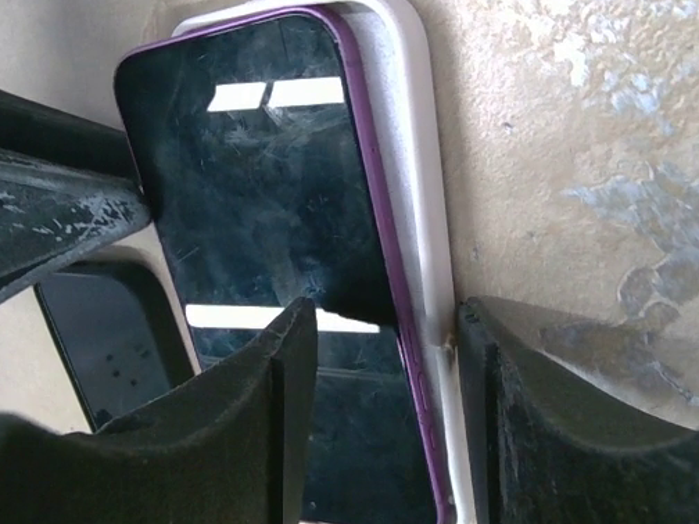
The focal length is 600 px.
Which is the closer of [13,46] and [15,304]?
[13,46]

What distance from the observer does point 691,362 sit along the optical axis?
0.122 meters

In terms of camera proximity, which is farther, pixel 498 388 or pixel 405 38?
pixel 405 38

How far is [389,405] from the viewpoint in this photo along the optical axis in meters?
0.159

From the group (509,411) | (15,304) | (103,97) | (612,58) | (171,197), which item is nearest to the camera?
(509,411)

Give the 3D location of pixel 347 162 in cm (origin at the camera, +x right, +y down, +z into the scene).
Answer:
(0.0, -2.3, 13.8)

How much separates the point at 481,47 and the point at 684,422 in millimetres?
93

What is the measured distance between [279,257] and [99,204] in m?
0.050

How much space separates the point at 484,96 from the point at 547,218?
0.097ft

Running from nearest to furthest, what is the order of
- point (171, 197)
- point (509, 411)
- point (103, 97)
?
point (509, 411)
point (171, 197)
point (103, 97)

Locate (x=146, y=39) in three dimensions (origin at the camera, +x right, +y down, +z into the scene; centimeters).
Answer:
(-6.0, -6.6, 18.0)

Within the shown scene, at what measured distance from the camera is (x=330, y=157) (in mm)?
139

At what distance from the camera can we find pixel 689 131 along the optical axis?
0.345 feet

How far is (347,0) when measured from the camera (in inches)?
4.96

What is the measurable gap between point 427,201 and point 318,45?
0.042 metres

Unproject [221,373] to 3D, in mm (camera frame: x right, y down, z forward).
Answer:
(-20, 18, 97)

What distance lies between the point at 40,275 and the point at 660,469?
0.165 metres

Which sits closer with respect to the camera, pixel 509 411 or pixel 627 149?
pixel 509 411

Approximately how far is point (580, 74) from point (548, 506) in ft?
0.275

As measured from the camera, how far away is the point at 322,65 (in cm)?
13.2

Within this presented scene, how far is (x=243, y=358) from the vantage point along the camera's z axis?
4.08 inches

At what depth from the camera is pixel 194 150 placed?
6.26 inches

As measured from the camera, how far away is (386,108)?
0.131 metres
